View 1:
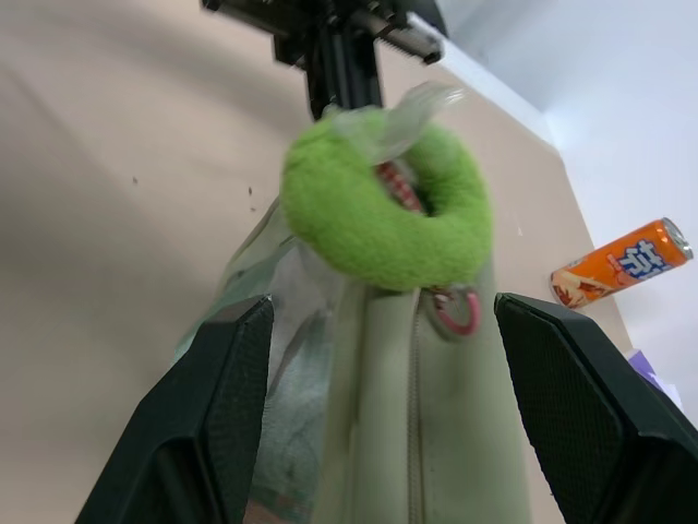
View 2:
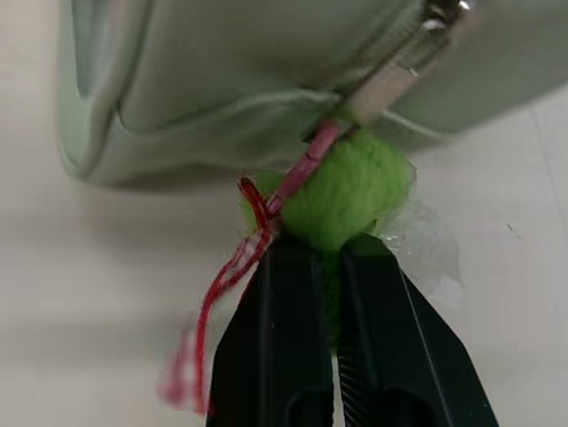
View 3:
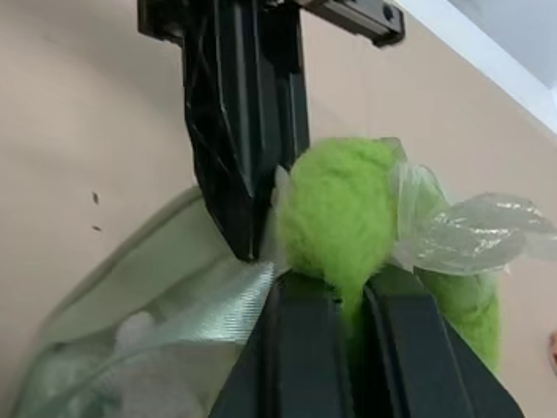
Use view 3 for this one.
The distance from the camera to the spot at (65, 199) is 293 millimeters.
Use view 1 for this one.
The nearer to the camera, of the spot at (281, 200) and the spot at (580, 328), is the spot at (580, 328).
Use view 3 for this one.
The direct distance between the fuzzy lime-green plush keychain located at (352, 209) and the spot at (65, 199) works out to 231 millimeters.
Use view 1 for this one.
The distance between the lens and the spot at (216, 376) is 68 millimeters.
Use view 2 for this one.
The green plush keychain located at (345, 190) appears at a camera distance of 81 millimeters.
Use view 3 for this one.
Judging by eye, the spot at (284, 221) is 93 millimeters from the camera.
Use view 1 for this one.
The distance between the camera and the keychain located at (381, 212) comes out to 106 millimeters.
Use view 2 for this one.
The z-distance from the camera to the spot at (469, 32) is 76 millimeters.
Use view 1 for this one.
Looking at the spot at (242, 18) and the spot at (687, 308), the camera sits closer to the spot at (242, 18).
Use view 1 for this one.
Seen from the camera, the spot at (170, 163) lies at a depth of 299 millimeters.
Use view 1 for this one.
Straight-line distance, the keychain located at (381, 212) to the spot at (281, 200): 25 millimeters.
